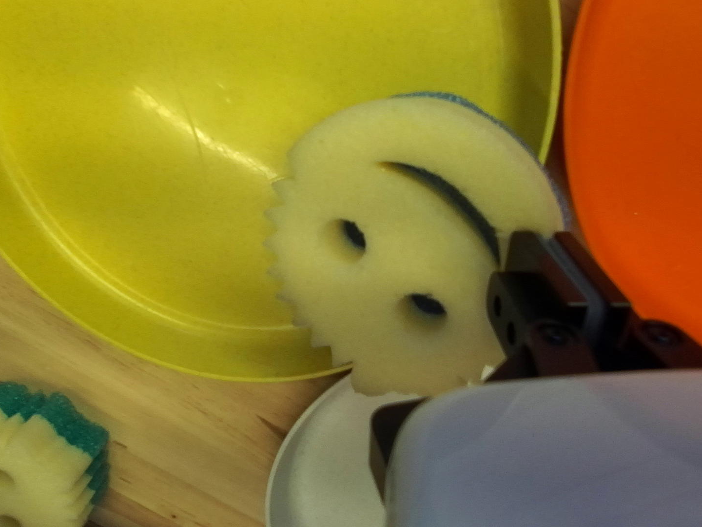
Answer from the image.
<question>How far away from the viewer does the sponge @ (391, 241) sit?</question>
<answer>From the viewpoint of this photo, the sponge @ (391, 241) is 160 millimetres away.</answer>
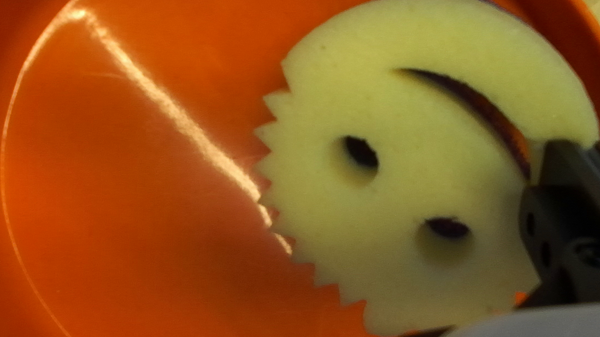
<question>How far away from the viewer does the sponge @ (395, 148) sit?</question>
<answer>From the viewpoint of this photo, the sponge @ (395, 148) is 163 millimetres away.</answer>
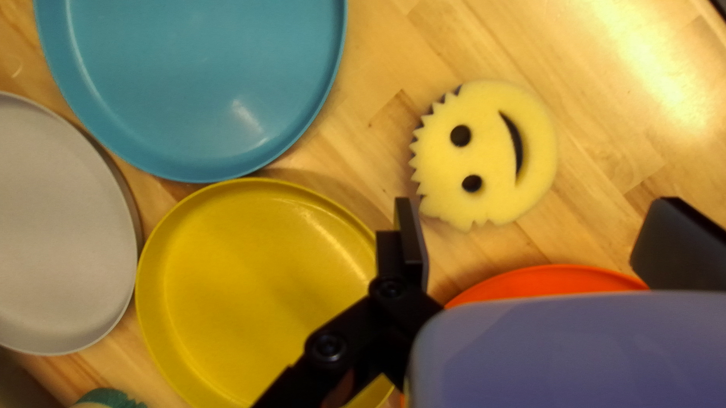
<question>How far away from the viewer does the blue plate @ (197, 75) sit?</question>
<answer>From the viewpoint of this photo, the blue plate @ (197, 75) is 330 millimetres away.</answer>
